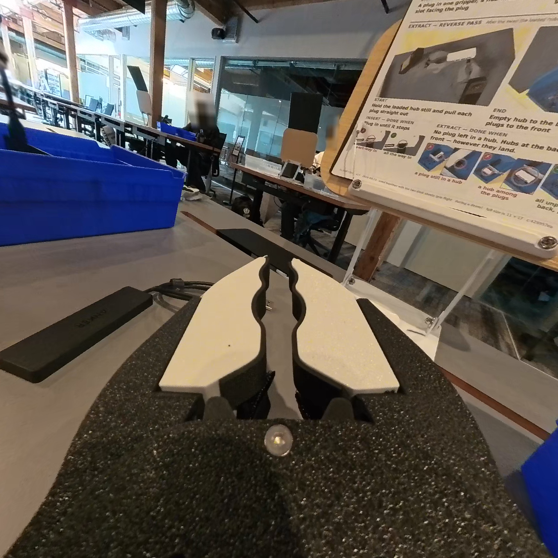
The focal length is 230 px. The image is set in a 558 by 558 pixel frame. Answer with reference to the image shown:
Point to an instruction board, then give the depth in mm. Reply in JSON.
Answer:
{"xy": [452, 105], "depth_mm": 266}

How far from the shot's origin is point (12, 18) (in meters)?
4.61

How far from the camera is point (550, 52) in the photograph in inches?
9.04

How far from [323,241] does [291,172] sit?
1.74 metres

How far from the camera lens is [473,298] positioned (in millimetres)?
3061

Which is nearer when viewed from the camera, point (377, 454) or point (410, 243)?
point (377, 454)

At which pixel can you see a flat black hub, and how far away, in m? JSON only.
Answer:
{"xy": [75, 327], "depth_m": 0.182}

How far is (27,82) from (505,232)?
8386 millimetres

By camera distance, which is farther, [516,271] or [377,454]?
[516,271]

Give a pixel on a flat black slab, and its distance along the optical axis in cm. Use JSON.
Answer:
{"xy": [250, 241], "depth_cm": 50.1}

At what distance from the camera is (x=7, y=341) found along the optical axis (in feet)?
0.55

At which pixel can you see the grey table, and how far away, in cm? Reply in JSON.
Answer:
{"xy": [75, 271], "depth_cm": 25.7}

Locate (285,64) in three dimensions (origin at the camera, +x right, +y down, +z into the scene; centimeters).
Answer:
(11.9, -373.3, 407.7)

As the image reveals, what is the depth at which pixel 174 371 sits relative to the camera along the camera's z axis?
0.217 feet

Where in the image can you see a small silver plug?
[269,305]

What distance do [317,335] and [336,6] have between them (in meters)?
5.15

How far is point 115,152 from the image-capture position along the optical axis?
18.68 inches

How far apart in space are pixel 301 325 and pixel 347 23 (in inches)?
193.66

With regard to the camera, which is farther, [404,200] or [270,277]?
[270,277]

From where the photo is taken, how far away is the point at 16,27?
4.70 metres

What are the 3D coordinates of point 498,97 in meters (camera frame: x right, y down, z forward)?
(0.231, -0.191, 0.247)

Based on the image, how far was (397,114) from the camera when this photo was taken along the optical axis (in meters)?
0.29

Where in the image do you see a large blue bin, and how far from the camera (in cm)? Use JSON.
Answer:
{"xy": [75, 193], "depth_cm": 28.8}
